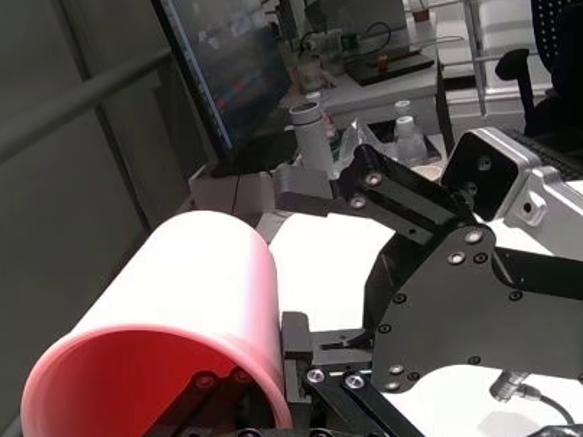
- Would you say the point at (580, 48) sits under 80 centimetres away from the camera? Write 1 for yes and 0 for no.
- 0
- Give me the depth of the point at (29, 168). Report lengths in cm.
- 108.1 centimetres.
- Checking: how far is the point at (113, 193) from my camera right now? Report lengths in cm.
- 135.1 centimetres.
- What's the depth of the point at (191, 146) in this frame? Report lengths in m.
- 1.425 metres.
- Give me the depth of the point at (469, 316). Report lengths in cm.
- 21.9 centimetres.
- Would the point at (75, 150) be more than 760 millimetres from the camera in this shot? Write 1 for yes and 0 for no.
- 1
